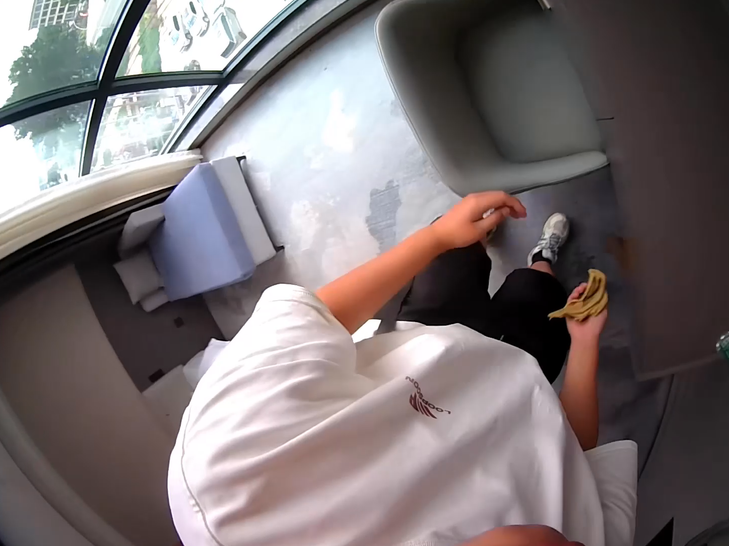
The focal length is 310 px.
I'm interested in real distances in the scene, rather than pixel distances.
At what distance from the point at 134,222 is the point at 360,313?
198.1 centimetres

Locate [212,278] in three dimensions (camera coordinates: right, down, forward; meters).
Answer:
(-1.000, 0.047, 1.879)

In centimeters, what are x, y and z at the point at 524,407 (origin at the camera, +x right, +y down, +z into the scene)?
(15.2, 13.3, 25.0)

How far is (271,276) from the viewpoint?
2.176 metres

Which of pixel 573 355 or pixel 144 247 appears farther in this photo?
pixel 144 247

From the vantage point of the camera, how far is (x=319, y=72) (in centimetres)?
138.7

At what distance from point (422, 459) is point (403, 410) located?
0.153ft

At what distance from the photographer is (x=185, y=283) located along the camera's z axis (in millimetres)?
2101

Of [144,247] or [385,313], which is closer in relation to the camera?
[385,313]

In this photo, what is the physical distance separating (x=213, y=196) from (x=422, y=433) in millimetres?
1740

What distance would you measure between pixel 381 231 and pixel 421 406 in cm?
140.2

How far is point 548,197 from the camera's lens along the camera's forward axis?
110.3 centimetres

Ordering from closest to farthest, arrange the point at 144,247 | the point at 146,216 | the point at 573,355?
the point at 573,355 < the point at 146,216 < the point at 144,247

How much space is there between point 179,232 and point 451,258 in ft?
6.157

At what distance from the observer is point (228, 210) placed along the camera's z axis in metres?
1.635

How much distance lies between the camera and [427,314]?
59.7cm

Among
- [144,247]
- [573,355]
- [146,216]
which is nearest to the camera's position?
[573,355]

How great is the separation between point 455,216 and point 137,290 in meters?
2.738

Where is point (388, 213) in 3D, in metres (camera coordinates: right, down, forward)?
(0.116, -0.297, 1.523)

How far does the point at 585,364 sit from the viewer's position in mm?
450

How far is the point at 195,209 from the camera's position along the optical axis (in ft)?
5.493

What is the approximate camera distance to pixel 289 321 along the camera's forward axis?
311 mm
